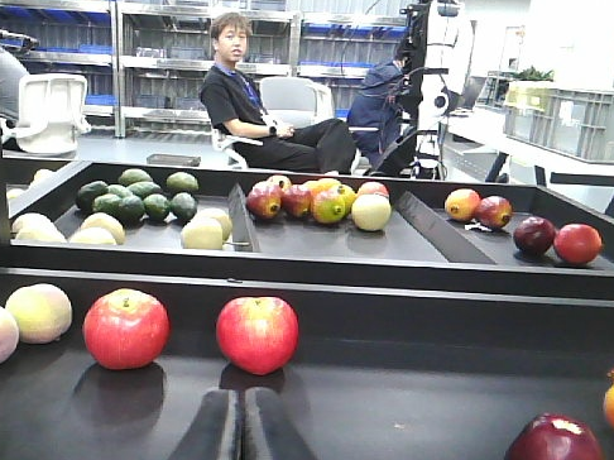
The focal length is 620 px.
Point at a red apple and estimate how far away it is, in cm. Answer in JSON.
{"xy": [258, 327], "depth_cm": 71.0}
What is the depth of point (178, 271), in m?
0.940
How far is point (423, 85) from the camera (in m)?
2.211
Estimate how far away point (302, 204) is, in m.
1.416
